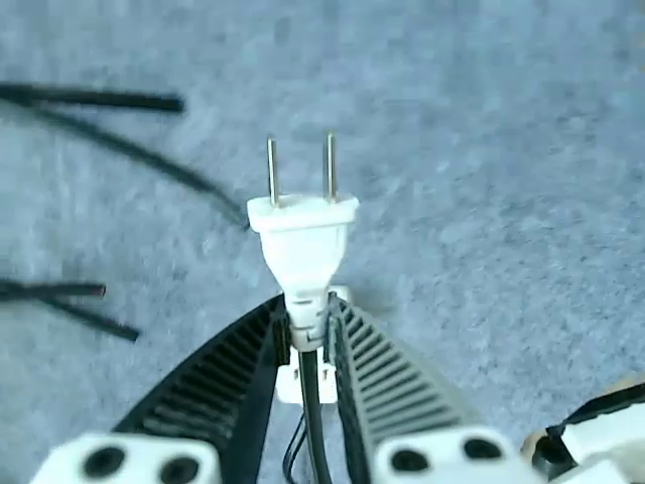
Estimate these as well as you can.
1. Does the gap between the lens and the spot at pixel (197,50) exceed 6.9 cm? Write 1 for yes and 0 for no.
1
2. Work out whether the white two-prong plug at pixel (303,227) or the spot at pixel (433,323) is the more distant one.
The spot at pixel (433,323)
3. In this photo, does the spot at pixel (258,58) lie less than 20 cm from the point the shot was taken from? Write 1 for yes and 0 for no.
1
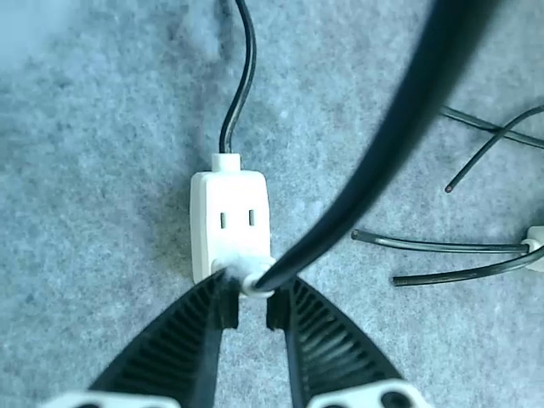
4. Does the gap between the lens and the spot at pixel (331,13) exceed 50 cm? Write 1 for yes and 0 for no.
0
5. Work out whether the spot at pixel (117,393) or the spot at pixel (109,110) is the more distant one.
The spot at pixel (109,110)
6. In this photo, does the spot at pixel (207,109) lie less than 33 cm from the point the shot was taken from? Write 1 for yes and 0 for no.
1
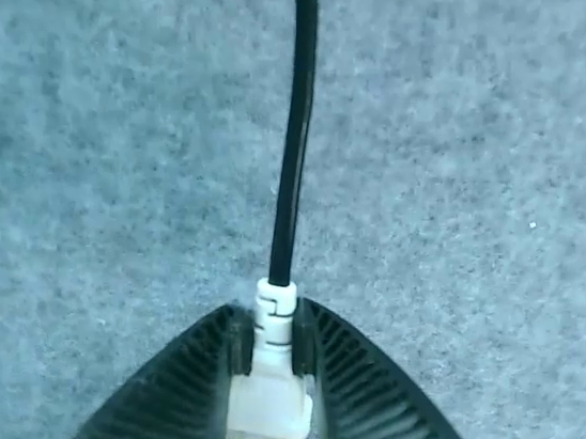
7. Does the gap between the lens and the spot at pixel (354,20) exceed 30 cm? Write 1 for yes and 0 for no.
0
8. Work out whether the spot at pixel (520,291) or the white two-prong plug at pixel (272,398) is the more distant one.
The spot at pixel (520,291)
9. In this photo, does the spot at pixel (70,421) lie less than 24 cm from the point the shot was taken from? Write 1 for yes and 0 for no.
1
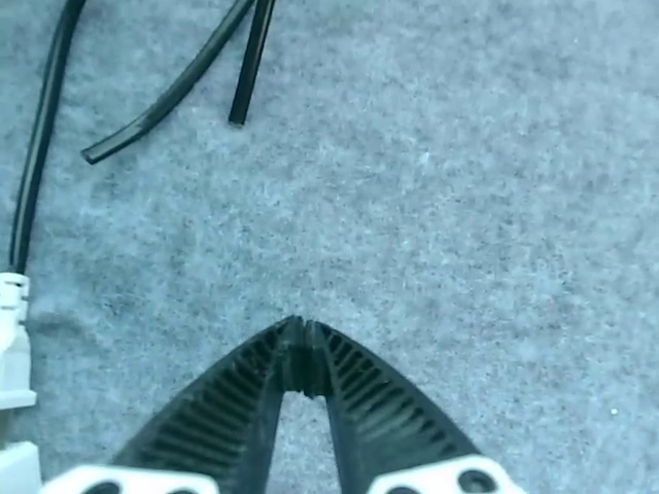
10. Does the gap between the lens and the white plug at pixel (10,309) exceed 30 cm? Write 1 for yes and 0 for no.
0
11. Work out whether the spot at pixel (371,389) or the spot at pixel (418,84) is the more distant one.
The spot at pixel (418,84)
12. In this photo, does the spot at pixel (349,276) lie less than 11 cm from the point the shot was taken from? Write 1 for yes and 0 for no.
0
